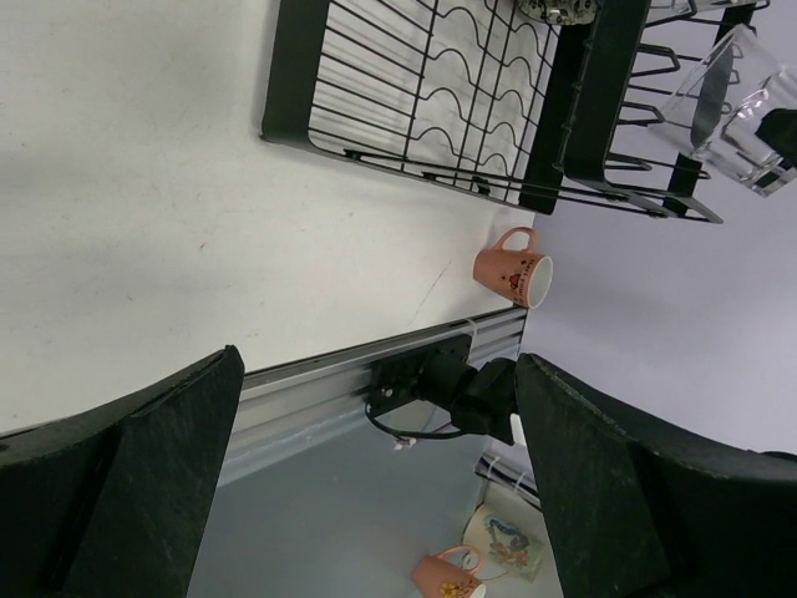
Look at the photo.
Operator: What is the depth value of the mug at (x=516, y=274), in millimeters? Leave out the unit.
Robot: 604
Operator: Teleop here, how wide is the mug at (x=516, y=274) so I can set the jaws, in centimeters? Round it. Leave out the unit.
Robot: 9
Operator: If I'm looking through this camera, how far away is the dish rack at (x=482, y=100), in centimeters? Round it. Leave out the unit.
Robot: 51
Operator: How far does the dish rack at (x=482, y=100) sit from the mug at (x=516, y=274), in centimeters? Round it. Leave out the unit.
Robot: 21
